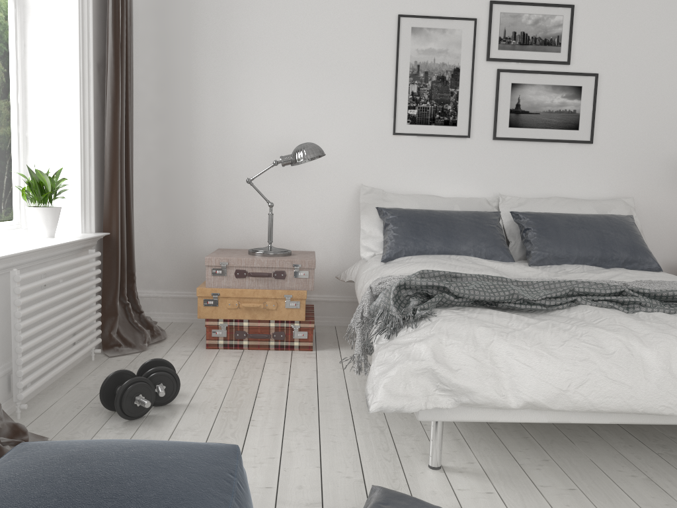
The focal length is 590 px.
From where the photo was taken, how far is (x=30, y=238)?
2.88 meters

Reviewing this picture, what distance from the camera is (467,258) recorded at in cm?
345

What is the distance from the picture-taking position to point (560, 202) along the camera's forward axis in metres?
3.94

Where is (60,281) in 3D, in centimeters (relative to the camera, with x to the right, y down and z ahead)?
(-129, 13, 272)

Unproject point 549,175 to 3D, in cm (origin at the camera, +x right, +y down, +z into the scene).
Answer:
(151, -56, 419)

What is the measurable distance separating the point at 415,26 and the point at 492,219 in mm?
1448

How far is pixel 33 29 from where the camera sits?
313cm

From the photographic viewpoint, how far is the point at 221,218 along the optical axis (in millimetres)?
4111

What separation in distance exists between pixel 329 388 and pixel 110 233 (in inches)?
62.1

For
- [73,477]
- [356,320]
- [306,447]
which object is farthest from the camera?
[356,320]

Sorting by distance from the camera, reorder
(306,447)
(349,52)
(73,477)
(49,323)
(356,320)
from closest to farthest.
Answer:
(73,477), (306,447), (49,323), (356,320), (349,52)

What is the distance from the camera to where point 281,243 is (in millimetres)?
4152

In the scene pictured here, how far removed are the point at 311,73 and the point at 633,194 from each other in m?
2.46

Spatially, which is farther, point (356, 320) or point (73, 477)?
point (356, 320)

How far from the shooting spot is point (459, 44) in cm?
406

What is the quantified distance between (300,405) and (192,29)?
8.86 ft

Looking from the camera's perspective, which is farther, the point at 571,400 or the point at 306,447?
the point at 306,447

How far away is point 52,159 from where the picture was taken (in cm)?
321

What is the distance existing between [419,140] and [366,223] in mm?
773

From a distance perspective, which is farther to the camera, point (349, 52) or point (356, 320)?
point (349, 52)

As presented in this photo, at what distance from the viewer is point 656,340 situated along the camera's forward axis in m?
2.00

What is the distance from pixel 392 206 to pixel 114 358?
1.93 m

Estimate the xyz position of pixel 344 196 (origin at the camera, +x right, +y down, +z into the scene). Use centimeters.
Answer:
(4, -40, 414)
